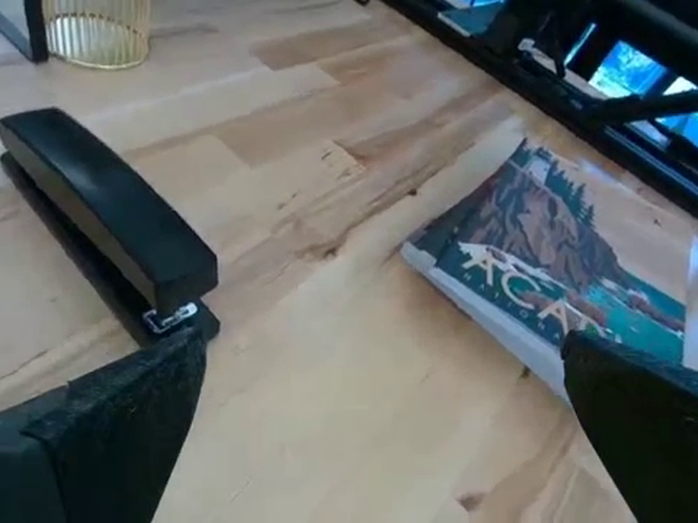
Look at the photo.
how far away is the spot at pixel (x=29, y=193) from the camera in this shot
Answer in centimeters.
24.6cm
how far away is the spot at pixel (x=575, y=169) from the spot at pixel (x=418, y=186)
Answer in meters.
0.141m
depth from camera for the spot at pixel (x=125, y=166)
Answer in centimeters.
22.5cm
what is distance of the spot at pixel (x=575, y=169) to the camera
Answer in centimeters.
41.1cm
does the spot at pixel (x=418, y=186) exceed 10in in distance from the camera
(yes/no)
yes
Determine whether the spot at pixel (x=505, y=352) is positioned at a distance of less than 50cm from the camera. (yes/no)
yes
